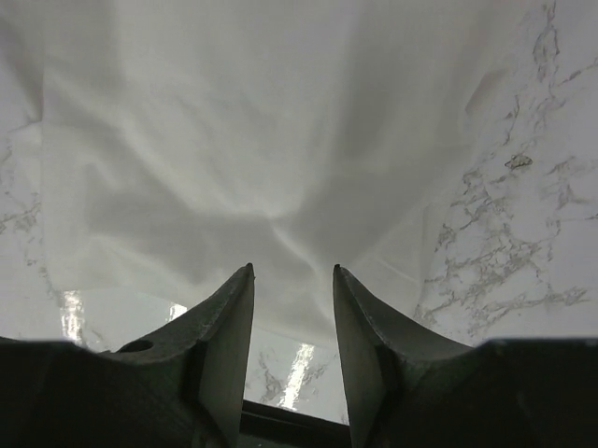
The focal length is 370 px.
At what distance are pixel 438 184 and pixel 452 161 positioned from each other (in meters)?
0.014

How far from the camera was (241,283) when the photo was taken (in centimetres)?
12.3

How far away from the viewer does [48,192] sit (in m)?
0.194

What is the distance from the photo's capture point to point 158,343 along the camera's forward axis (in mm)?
75

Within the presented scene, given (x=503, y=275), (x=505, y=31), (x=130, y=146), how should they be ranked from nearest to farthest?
(x=505, y=31)
(x=130, y=146)
(x=503, y=275)

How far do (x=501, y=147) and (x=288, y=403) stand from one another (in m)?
0.233

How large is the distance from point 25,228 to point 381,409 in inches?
10.21

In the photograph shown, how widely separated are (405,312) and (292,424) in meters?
0.142

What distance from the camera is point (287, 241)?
0.208 metres

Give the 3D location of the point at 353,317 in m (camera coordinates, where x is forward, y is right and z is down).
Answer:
(0.094, 0.015, 0.024)

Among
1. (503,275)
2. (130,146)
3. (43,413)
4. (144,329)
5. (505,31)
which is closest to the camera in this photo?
(43,413)

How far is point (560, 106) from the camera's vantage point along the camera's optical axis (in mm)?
177

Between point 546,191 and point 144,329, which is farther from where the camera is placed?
point 144,329

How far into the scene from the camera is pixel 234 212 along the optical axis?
0.675ft

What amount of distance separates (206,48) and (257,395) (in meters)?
0.243

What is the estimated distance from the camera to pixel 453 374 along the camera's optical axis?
1.68 inches

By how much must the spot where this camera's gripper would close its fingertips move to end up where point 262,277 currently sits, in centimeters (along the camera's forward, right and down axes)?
(6.6, -1.9, 1.0)

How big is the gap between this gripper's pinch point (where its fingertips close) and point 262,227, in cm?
6.4

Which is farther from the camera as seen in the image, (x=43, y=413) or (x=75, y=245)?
(x=75, y=245)

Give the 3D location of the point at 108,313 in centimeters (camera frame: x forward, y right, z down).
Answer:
(26.1, -13.5, 6.3)

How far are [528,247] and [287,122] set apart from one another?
6.13 inches

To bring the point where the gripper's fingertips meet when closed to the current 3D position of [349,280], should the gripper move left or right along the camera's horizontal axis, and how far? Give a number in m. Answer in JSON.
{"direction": "right", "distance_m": 0.020}

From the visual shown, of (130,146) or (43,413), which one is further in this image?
(130,146)

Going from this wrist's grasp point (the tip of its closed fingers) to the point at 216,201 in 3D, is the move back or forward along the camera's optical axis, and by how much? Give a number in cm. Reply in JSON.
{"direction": "forward", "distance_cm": 5.4}

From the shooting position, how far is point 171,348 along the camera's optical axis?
72mm

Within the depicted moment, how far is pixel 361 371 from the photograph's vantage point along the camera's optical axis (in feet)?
0.276

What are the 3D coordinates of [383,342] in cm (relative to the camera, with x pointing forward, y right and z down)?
(7.5, 1.8, 2.4)
